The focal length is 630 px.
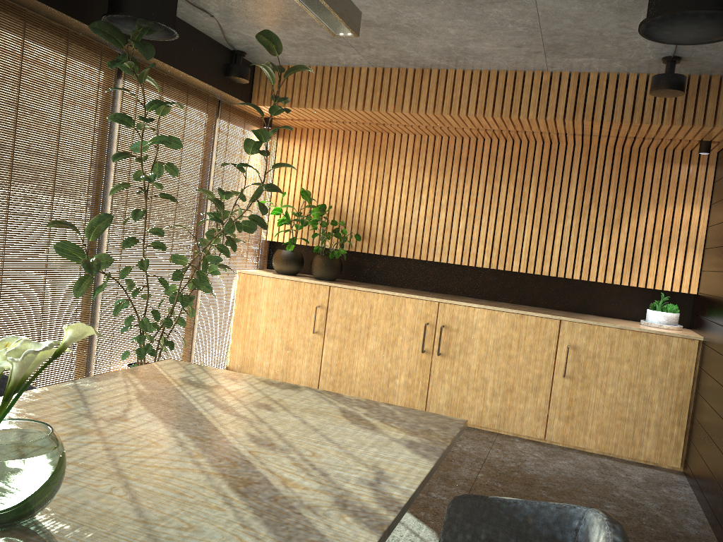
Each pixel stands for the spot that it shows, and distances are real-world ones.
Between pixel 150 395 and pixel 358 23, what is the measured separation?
2217mm

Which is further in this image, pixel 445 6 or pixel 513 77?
pixel 513 77

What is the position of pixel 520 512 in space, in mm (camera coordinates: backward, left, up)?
(-2347, -597, -907)

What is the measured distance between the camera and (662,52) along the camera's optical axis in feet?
15.9

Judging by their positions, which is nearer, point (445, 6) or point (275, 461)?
point (275, 461)

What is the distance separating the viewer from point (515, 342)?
247 inches

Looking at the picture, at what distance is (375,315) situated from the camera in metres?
6.77

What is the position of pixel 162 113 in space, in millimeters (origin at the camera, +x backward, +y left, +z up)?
(-5223, 1664, 1316)

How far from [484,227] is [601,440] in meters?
2.50

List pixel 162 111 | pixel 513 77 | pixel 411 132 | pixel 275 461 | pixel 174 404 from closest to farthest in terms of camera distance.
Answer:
pixel 275 461 < pixel 174 404 < pixel 162 111 < pixel 513 77 < pixel 411 132

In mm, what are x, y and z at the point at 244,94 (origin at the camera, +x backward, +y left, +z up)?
(-6529, 1218, 1837)

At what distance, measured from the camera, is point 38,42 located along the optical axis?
4383 millimetres

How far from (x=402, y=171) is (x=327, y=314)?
1872 mm

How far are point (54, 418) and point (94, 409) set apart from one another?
20 cm

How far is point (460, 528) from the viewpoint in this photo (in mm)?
2433

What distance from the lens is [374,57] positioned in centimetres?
587

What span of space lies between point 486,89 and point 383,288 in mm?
2394

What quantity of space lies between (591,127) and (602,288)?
1740mm

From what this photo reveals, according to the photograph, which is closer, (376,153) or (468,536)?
(468,536)

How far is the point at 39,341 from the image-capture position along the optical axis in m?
4.73

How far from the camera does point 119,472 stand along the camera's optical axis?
6.72 ft

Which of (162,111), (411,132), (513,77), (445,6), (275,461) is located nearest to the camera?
(275,461)

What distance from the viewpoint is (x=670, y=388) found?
5.82 metres
